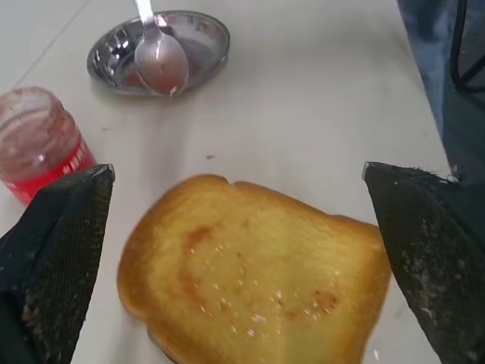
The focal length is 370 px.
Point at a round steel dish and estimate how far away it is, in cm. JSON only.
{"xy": [203, 37], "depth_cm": 37.4}
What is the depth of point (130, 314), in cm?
19.5
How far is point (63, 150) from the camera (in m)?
0.229
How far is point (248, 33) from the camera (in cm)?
39.1
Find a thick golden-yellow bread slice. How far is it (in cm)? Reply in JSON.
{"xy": [239, 275], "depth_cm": 19.4}
